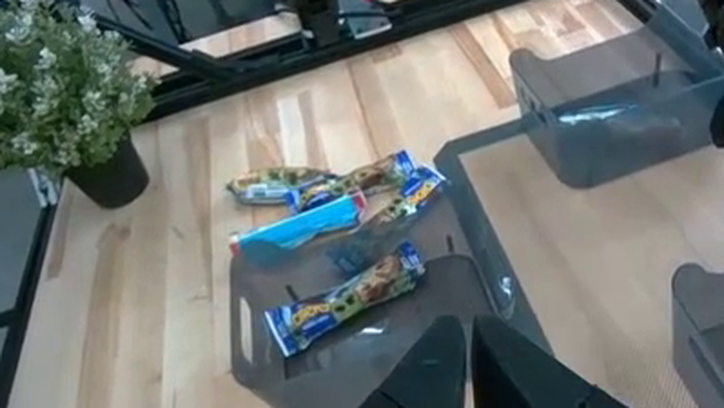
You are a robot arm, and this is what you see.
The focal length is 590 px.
Input: What's the depth of pixel <420, 209> in this frame? Use inches.
Output: approx. 21.3 inches
Input: Is pixel <109, 245> farther from the camera than pixel <525, 243>, or is it the other way around?
Output: pixel <109, 245>
Input: Depth reading at pixel <215, 262>? Use inches.
Output: approx. 23.0 inches
Input: pixel <454, 272> or pixel <617, 392> nearer to camera
Output: pixel <617, 392>
Input: Tell me how far into the scene pixel <282, 93> sits, measured from the camera. Use inches.
Output: approx. 30.4 inches
